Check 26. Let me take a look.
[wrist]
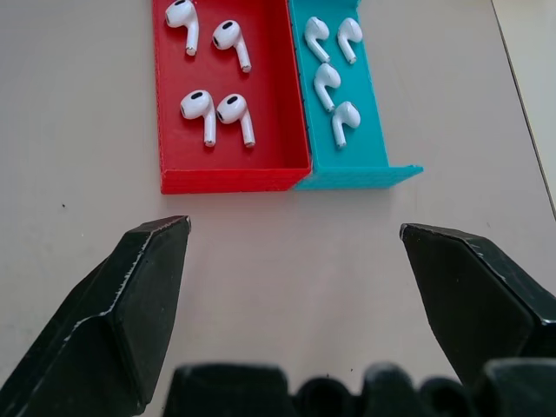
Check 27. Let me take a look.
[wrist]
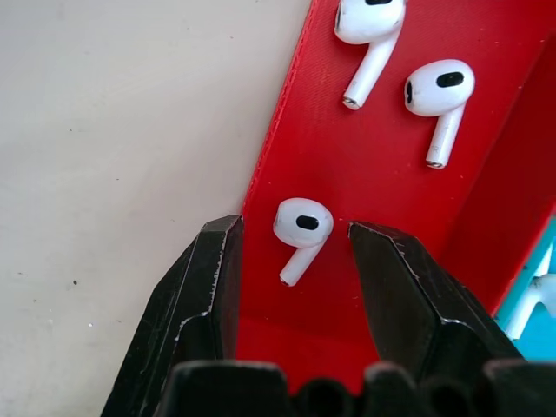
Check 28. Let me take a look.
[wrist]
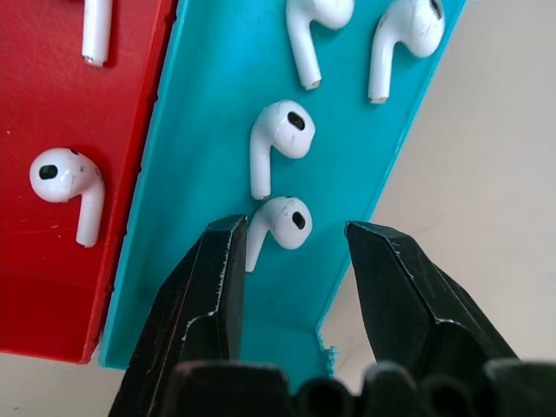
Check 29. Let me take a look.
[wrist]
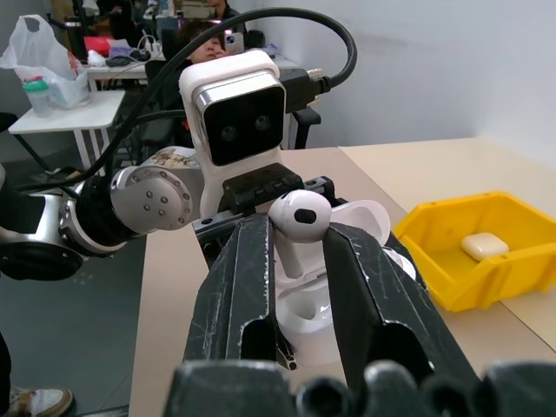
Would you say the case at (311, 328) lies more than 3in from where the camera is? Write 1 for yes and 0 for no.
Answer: 1
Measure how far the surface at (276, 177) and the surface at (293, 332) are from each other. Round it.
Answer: 3in.
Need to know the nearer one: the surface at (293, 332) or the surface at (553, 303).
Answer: The surface at (293, 332).
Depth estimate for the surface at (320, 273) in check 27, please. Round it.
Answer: 4in.
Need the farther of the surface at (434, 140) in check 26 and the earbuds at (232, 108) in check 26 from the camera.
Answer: The surface at (434, 140) in check 26.
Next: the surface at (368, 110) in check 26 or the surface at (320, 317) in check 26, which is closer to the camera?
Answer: The surface at (320, 317) in check 26.
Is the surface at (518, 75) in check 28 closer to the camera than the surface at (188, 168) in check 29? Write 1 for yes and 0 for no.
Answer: 1
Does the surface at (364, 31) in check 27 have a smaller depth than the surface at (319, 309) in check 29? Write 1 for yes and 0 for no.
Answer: 1
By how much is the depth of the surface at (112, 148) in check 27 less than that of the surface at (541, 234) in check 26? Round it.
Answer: 6in.
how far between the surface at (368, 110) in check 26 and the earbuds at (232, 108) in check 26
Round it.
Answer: 4in.
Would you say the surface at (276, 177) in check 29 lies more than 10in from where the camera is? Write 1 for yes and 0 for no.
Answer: 0
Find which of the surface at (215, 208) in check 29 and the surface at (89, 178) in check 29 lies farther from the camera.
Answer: The surface at (89, 178) in check 29.
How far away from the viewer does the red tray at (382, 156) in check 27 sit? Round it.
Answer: 4in.
